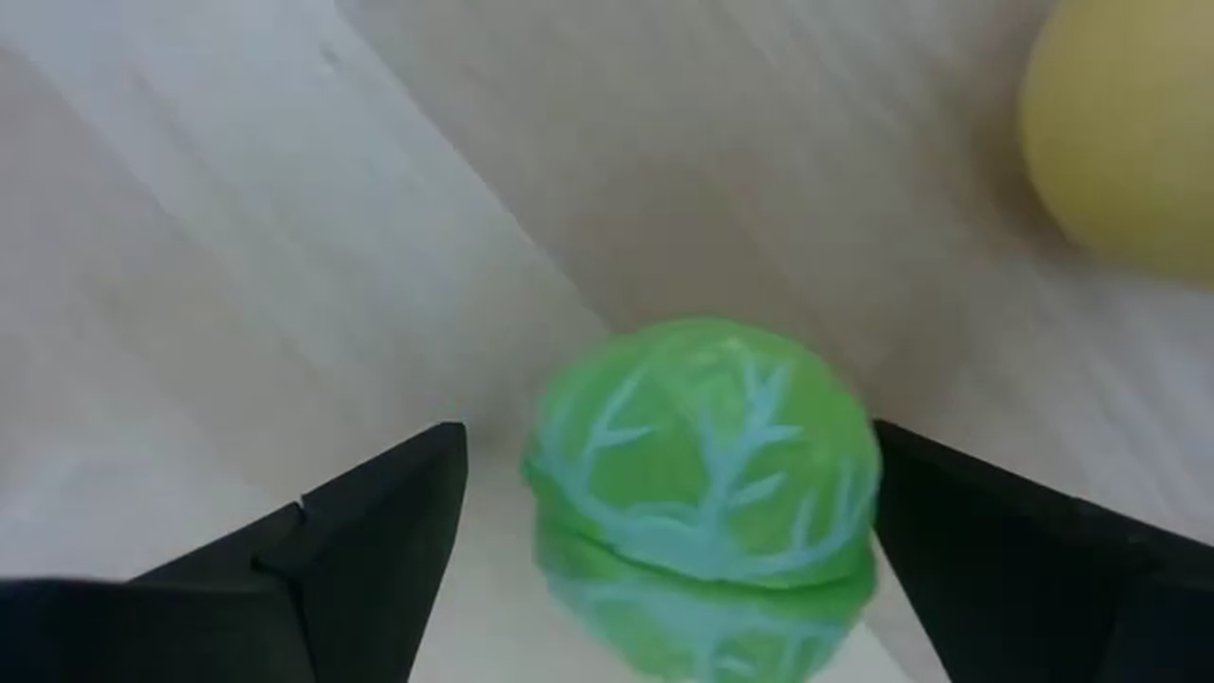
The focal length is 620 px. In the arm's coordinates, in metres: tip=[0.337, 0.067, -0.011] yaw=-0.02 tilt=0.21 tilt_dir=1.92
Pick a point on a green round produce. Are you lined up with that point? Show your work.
Green round produce: at (706, 422)
Where the gripper would land: (668, 455)
Offset right in the picture ≈ 0.005 m
Offset up in the picture ≈ 0.016 m
Picture right, in the arm's axes = (cos(yaw), sin(yaw)) = (cos(-0.02), sin(-0.02)) = (1.000, -0.020)
Picture up, in the arm's axes = (-sin(yaw), cos(yaw)) = (0.020, 1.000)
Move = offset right * picture right + offset up * picture up = 0.005 * (1.000, -0.020) + 0.016 * (0.020, 1.000) = (0.005, 0.016) m
Target = tip + move = (0.337, 0.067) + (0.005, 0.016) = (0.342, 0.083) m
Distance to move = sqrt(0.005^2 + 0.016^2) = 0.017 m
Lined up (within 0.02 m)? 0.017 < 0.02, so yes
